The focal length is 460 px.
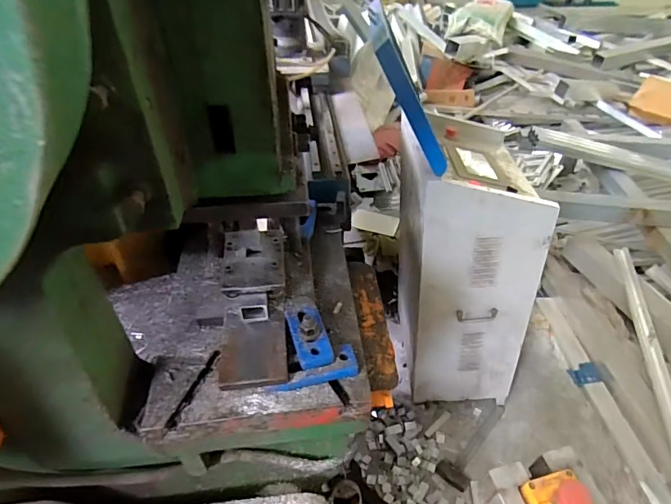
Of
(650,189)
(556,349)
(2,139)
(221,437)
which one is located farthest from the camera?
(650,189)

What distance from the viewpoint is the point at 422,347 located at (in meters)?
1.326

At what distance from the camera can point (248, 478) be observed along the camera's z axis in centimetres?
84.0

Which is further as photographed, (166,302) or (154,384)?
(166,302)

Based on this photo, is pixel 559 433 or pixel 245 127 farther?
pixel 559 433

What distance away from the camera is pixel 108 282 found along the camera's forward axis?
1.056m

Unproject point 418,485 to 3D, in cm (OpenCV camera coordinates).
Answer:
(24.6, 69.0, 132.0)

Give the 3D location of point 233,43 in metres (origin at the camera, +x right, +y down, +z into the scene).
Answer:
(-0.106, -0.220, 0.508)

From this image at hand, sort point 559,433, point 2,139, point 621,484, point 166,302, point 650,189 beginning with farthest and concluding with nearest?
point 650,189, point 559,433, point 621,484, point 166,302, point 2,139

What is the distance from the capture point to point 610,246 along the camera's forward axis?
1.913 meters

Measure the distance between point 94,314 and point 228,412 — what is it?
22.2cm

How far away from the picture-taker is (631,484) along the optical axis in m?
1.297

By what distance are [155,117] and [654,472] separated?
1.598 metres

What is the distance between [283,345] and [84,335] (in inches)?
10.22

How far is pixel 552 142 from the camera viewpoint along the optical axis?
245.7 cm

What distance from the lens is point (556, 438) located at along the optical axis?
1.437m

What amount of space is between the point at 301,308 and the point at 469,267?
0.562 metres

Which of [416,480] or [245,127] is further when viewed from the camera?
[416,480]

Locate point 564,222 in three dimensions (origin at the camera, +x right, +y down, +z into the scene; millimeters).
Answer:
(1063, -135, 2064)

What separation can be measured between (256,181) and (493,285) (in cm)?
80.7

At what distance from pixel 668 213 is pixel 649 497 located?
0.954 m

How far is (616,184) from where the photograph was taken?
1.917 metres

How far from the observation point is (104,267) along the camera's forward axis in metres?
1.042
